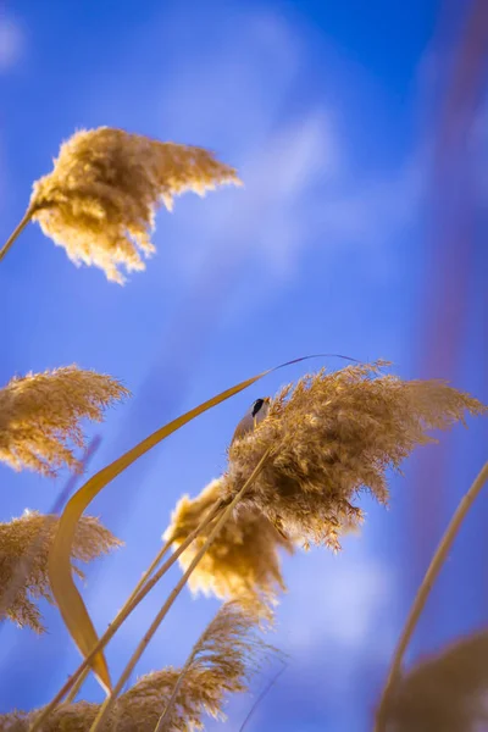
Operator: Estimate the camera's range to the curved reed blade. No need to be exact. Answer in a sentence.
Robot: From where the picture was taken, the curved reed blade is about 84 centimeters away.
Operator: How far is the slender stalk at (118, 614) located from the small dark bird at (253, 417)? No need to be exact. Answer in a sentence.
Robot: From the slender stalk at (118, 614) to the small dark bird at (253, 417) it is 24 centimeters.
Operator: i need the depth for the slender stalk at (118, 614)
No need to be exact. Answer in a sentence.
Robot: The z-distance from the camera to the slender stalk at (118, 614) is 88 centimeters.
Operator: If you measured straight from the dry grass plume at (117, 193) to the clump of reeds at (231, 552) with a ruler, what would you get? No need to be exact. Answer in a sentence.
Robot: Measured in 3D, the distance from the dry grass plume at (117, 193) to the clump of reeds at (231, 552) is 44 centimeters.
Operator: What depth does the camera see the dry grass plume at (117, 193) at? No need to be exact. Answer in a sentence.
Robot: The depth at the dry grass plume at (117, 193) is 111 centimeters.
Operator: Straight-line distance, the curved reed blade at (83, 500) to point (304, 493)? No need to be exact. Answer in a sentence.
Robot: The vector from the curved reed blade at (83, 500) to point (304, 493) has a length of 20 centimeters.
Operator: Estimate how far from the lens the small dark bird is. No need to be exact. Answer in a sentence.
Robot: The z-distance from the camera to the small dark bird is 98 centimeters.
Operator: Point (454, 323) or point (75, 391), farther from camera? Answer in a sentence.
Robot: Of point (454, 323) and point (75, 391), the one farther from the camera is point (75, 391).
